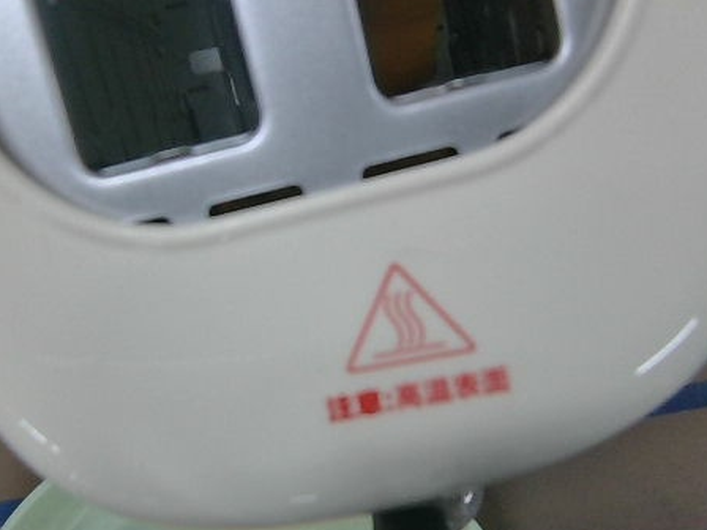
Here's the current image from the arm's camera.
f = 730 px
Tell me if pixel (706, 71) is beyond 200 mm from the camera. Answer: no
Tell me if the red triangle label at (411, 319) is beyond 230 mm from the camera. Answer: no
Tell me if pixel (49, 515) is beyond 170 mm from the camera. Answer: yes
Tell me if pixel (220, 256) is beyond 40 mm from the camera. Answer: yes
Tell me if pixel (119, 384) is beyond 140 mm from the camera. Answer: no
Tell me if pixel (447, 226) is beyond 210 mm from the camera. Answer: no
